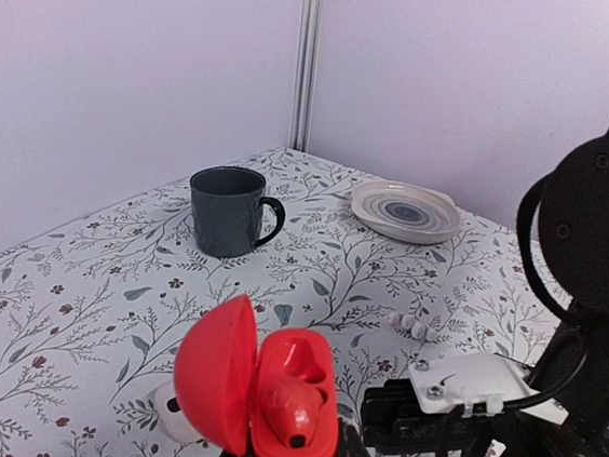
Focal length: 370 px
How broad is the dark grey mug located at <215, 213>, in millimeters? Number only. 104
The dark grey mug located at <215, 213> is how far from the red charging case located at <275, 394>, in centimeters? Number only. 34.4
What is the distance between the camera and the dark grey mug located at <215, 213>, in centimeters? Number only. 40.3
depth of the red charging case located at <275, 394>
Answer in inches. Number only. 3.1
